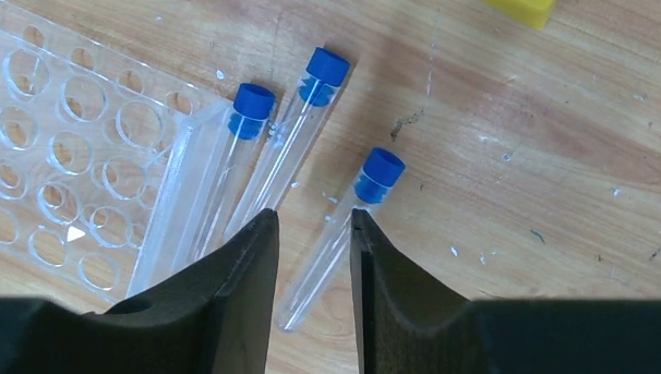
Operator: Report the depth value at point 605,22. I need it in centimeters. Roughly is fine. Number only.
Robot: 14
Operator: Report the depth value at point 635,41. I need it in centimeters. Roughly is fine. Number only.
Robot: 14
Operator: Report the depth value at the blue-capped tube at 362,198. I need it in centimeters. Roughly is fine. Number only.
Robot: 17
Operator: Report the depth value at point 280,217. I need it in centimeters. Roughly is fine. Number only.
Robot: 18
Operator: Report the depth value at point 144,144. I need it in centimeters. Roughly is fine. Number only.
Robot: 17
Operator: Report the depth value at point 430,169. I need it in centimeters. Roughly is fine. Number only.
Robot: 17
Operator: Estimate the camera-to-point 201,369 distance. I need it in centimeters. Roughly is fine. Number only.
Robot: 7
